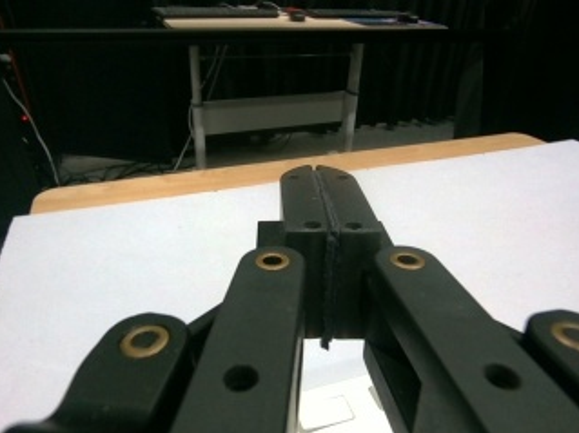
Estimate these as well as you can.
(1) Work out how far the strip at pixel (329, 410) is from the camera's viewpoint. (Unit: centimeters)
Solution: 20.7 centimeters.
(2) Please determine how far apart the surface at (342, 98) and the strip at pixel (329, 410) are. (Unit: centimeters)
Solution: 219.3 centimeters.
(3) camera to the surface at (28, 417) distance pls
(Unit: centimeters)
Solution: 22.0 centimeters.
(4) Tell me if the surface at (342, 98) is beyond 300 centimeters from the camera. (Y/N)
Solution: N.
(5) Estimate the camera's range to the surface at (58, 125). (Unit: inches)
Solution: 69.7 inches.
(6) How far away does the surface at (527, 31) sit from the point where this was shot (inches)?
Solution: 54.6 inches.
